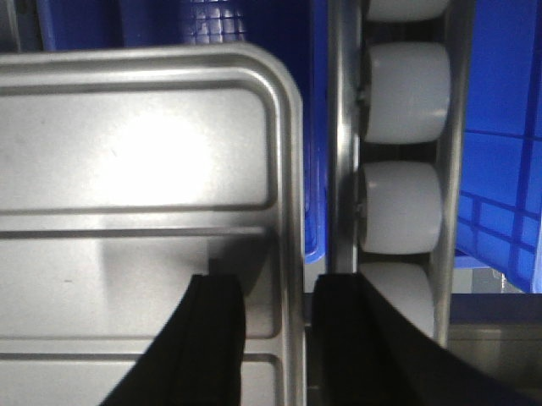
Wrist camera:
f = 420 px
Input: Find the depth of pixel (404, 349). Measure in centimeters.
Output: 7.5 cm
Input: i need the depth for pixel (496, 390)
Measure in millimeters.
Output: 63 mm
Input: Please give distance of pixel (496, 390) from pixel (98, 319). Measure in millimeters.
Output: 120 mm
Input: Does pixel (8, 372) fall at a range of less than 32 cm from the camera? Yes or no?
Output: Yes
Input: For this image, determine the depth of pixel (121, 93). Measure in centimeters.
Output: 11.7 cm
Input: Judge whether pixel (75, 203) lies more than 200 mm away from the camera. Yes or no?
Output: No
